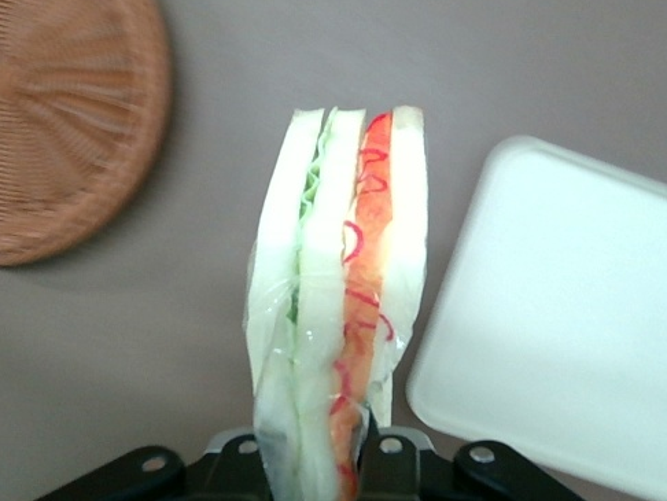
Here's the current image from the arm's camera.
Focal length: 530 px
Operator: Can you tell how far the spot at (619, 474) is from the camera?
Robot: About 47.2 cm.
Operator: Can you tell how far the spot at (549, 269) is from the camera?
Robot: About 45.2 cm.
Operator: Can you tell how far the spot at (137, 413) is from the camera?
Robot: About 49.6 cm.
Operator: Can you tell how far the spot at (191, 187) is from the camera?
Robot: About 46.4 cm.
